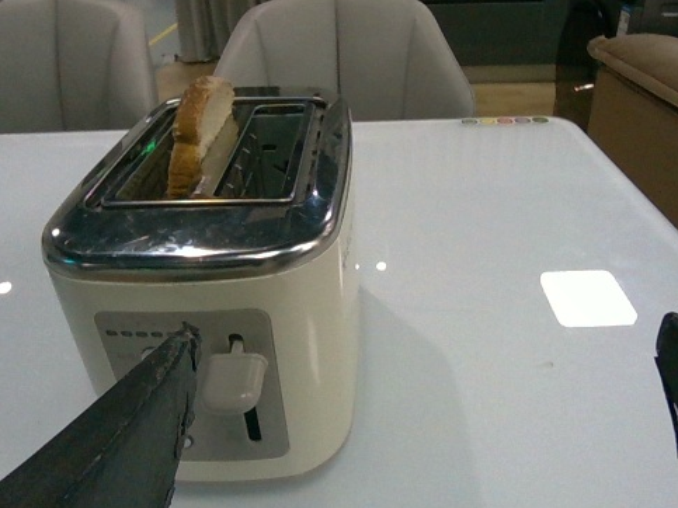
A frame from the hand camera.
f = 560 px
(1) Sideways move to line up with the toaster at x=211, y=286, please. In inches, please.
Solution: Best guess: 2.9 inches to the left.
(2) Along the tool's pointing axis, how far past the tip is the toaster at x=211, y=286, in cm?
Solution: Close to 12.2 centimetres.
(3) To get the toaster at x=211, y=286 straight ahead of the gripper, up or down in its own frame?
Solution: Go down.
